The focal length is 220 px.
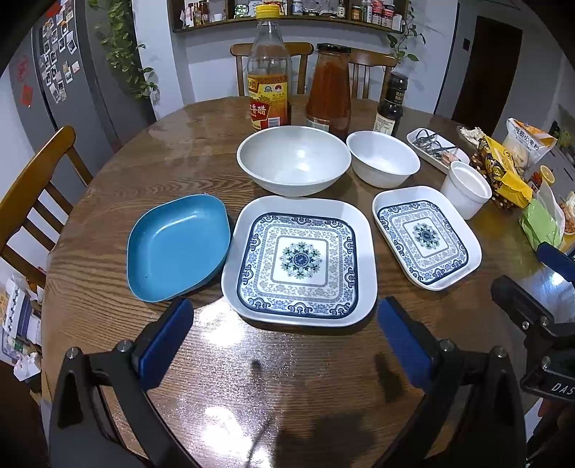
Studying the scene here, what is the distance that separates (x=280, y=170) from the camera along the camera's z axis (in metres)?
0.300

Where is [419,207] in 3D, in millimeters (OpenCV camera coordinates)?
(187, -40, 273)

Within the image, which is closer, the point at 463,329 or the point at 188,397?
the point at 188,397

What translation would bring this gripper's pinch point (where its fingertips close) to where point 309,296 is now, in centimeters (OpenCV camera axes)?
(2.0, 2.2, 7.2)

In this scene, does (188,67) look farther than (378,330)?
Yes

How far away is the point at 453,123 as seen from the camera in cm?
53.5

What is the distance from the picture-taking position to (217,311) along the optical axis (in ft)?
0.634

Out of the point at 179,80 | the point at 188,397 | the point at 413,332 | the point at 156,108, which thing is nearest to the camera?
the point at 413,332

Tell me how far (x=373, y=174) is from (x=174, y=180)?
29.3 centimetres

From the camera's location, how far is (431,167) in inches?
13.48

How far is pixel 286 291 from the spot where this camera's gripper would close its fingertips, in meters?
0.077

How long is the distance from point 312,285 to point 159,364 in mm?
161

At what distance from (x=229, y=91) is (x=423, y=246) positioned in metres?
1.412

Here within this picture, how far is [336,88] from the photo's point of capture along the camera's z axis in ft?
0.814

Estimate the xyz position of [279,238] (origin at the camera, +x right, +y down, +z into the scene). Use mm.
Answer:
(-10, 3, 240)

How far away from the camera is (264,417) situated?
13.6 centimetres

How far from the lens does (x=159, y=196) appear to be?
288 mm

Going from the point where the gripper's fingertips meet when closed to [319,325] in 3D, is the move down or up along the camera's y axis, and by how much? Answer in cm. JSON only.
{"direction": "down", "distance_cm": 4.2}

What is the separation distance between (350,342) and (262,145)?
0.260 meters

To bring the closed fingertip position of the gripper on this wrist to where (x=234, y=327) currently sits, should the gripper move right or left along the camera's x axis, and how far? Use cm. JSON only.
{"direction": "left", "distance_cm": 4.9}

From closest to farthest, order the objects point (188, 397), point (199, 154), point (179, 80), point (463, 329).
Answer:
point (188, 397)
point (463, 329)
point (199, 154)
point (179, 80)

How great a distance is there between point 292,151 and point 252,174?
111mm

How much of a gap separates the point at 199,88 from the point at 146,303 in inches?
56.79

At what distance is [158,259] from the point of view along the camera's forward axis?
8.61 inches

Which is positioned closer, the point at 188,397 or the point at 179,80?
the point at 188,397

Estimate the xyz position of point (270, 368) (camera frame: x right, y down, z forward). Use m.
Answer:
(-0.016, 0.113, 0.163)

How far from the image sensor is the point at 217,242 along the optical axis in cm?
23.0
